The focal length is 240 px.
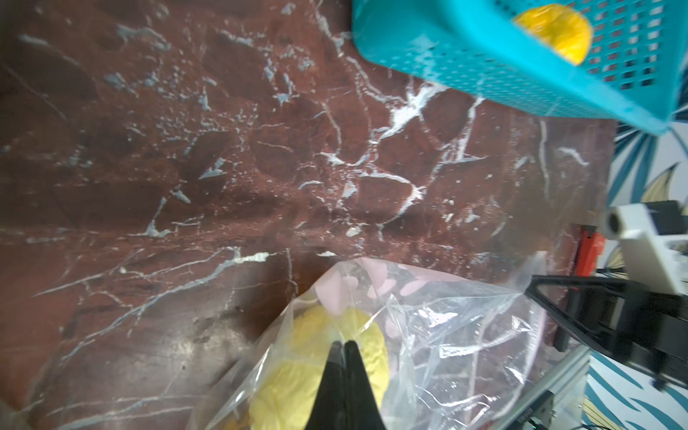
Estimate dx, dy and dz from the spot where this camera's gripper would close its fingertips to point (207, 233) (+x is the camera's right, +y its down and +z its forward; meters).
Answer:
(-0.081, -0.039, 0.049)

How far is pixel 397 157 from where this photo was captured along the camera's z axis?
20.8 cm

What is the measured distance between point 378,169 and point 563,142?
354mm

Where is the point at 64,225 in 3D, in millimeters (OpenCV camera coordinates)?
(-132, 5, 114)

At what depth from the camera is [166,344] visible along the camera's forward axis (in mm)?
140

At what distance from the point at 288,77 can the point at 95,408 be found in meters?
0.21

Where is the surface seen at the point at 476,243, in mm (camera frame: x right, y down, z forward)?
(156, 32, 283)

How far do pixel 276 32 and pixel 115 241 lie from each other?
0.14 metres

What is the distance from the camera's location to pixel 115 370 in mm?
130

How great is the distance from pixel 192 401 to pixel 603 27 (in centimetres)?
50.4

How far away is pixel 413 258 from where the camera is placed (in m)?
0.23

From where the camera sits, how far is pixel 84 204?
0.12 metres

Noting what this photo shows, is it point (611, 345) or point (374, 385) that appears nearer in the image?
point (374, 385)

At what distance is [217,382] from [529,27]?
0.35 metres

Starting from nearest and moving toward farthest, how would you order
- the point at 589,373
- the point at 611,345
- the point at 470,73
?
the point at 470,73 < the point at 611,345 < the point at 589,373

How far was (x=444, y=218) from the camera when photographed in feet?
0.82

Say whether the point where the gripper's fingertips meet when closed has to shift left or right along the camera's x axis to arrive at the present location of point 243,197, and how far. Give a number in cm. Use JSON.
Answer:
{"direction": "left", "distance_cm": 6.3}

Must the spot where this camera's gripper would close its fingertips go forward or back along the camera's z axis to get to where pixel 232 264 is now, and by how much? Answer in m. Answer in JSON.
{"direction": "forward", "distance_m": 0.058}

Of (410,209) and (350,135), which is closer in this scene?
(350,135)

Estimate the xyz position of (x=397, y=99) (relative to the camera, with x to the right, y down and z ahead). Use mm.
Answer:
(45, -90, 201)

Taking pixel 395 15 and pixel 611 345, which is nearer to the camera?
pixel 395 15

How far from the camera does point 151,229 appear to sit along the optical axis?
0.428ft

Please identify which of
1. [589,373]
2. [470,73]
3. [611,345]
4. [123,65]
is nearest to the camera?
[123,65]

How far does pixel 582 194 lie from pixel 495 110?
30.9 cm

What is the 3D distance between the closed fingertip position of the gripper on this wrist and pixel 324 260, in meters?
0.09

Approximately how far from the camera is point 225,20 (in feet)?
0.44

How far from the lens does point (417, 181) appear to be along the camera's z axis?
0.22m
